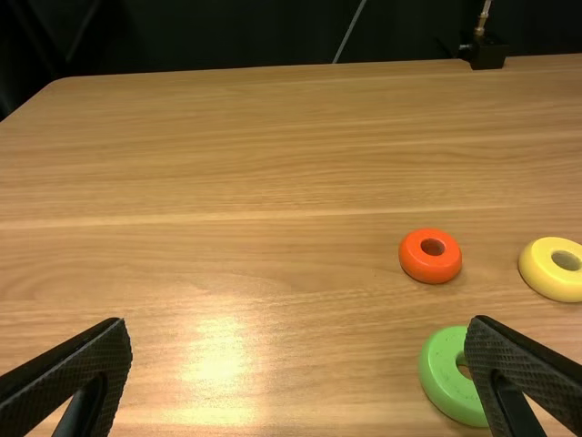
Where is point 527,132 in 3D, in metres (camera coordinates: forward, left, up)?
(0.396, -0.263, 0.095)

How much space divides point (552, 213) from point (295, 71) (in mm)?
404

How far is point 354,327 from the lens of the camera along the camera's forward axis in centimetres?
23.0

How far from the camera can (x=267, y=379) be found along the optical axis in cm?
20.8

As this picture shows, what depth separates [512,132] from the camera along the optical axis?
0.397 m

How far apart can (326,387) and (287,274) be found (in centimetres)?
8.5

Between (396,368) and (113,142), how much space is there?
38.9 centimetres

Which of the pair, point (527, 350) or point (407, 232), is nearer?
point (527, 350)

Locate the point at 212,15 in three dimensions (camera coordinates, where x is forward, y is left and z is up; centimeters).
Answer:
(58.4, 13.5, 33.4)

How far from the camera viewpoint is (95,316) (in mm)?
245

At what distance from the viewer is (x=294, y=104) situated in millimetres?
471

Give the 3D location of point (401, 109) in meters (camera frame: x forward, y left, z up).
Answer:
(0.447, -0.135, 0.135)

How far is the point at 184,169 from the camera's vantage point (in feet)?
1.216

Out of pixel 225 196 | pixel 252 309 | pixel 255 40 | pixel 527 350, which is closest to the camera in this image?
pixel 527 350

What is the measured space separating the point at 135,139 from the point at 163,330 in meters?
0.270

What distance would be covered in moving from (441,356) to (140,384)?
174 millimetres

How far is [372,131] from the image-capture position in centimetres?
41.1

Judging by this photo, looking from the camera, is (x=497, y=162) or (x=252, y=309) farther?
(x=497, y=162)

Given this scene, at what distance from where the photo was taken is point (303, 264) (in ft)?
0.889

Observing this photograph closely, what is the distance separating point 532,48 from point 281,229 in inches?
24.36

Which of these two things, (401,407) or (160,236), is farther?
(160,236)

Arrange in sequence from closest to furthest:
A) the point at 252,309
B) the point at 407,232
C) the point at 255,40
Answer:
1. the point at 252,309
2. the point at 407,232
3. the point at 255,40

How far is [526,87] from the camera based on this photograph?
48.1 cm
